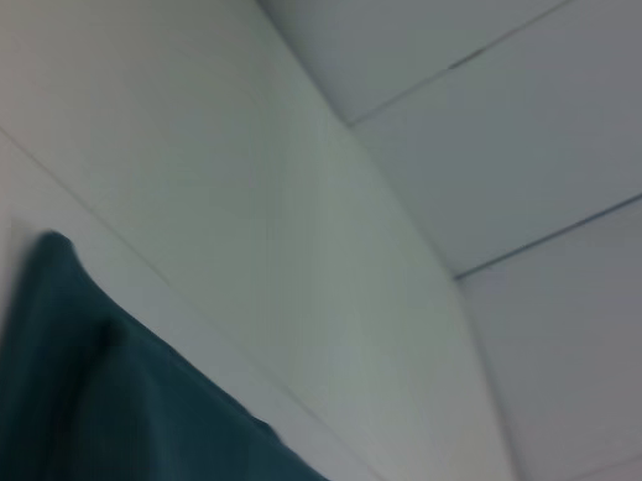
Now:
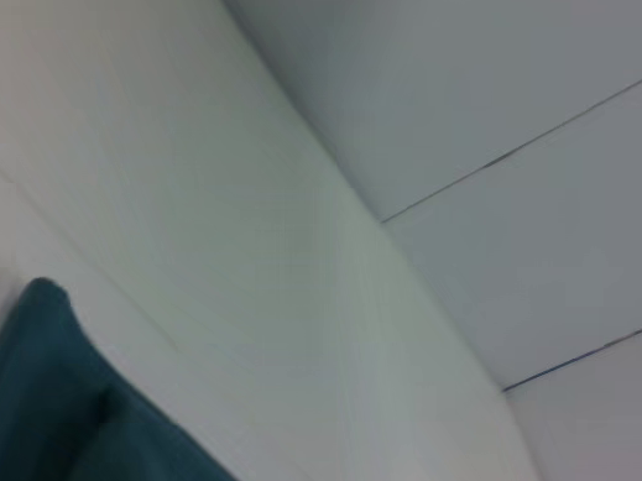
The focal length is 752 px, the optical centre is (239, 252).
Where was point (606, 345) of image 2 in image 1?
[554, 235]
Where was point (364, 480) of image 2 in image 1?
[324, 372]
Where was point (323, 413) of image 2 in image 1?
[289, 318]
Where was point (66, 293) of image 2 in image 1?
[70, 242]
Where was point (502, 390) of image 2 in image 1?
[454, 277]
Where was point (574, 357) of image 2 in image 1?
[525, 247]
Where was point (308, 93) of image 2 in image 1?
[277, 0]
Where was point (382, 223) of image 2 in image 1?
[349, 126]
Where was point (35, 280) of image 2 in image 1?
[43, 232]
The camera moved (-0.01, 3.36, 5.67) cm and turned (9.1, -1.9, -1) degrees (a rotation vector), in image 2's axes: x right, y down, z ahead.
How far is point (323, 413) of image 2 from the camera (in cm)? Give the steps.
Same point in image 1: (289, 318)
Lens distortion: small
Corrected for the turn = (289, 318) rotated by (-9.1, 1.9, 1) degrees = (314, 443)
Disparity in y = 443 − 413 = 30 px
Pixels from centre = 443 − 252 = 191 px
Depth = (focal length × move down − pixels from centre × move ahead) ÷ disparity = (752 × 3.36 − 191 × 5.67) ÷ 30 = (2526.72 − 1082.97) ÷ 30 = 1443.75 ÷ 30 = 48.1 cm
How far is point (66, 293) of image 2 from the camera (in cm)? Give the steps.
Same point in image 1: (70, 242)
Lens distortion: small
Corrected for the turn = (70, 242) rotated by (-9.1, 1.9, 1) degrees = (94, 359)
Disparity in y = 359 − 293 = 66 px
Pixels from centre = 359 − 252 = 107 px
Depth = (focal length × move down − pixels from centre × move ahead) ÷ disparity = (752 × 3.36 − 107 × 5.67) ÷ 66 = (2526.72 − 606.69) ÷ 66 = 1920.03 ÷ 66 = 29.1 cm
